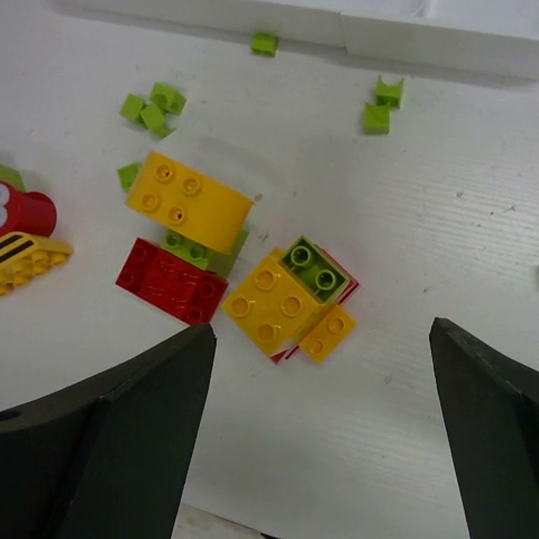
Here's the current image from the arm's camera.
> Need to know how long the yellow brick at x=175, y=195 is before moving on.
0.057 m
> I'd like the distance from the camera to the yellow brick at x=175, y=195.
0.218 m
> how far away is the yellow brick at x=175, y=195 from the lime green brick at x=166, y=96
0.111 m
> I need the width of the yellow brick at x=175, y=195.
0.031 m
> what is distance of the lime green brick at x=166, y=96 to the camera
0.290 m
